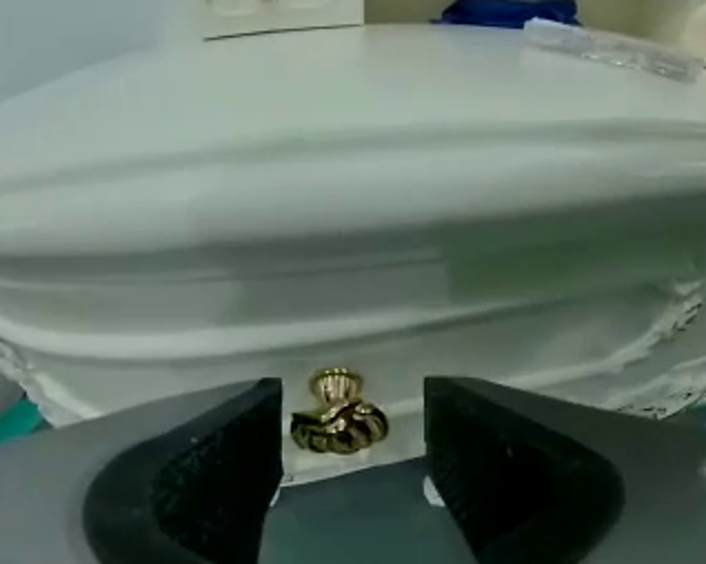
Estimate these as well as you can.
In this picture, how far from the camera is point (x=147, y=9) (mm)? 328 mm.
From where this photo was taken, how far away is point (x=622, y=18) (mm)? 278 mm.
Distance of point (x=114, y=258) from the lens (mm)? 65 mm.
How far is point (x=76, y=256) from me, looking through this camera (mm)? 61 mm.
